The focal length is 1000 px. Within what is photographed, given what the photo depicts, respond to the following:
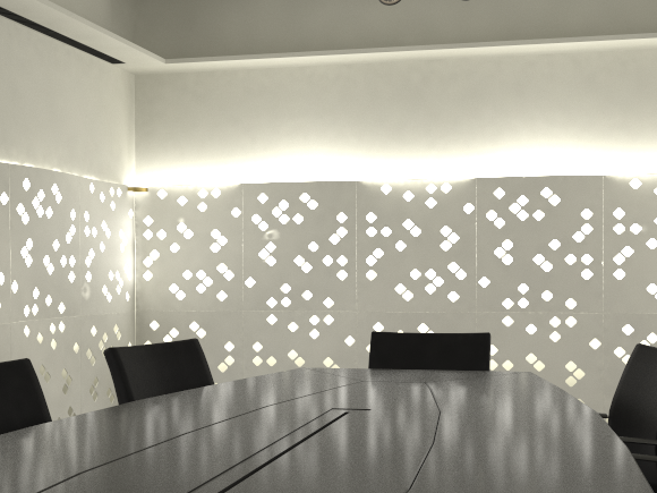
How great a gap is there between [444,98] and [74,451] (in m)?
3.62

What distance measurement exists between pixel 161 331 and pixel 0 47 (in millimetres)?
1704

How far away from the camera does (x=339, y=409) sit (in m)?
2.28

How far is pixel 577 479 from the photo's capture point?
1.50 meters

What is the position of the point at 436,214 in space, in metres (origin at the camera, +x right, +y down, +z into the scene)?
(0.53, -0.15, 4.92)

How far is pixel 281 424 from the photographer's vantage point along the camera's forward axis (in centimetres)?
206

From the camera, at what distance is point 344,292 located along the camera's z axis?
5.02 metres

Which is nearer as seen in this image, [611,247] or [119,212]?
[611,247]

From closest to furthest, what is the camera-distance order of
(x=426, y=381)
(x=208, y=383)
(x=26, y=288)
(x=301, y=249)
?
(x=426, y=381) → (x=208, y=383) → (x=26, y=288) → (x=301, y=249)

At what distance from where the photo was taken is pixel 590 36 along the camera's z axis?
15.3ft

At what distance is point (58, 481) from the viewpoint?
5.00 feet

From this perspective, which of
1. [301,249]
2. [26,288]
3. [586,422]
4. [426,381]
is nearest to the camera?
[586,422]

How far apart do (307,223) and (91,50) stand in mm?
1336

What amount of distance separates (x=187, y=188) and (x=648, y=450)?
10.5 feet

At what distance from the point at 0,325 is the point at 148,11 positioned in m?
2.15

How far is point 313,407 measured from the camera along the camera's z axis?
2.31 m

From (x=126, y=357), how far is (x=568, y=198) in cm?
260

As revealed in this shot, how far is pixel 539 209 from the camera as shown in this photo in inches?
188

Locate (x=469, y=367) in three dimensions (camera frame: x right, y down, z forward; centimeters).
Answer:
(47, 41, 335)

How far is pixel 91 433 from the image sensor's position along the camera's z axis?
196 cm

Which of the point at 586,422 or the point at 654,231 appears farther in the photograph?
the point at 654,231

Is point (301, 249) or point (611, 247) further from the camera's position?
point (301, 249)

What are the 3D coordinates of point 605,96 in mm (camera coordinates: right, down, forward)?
(1344, -724, 4871)
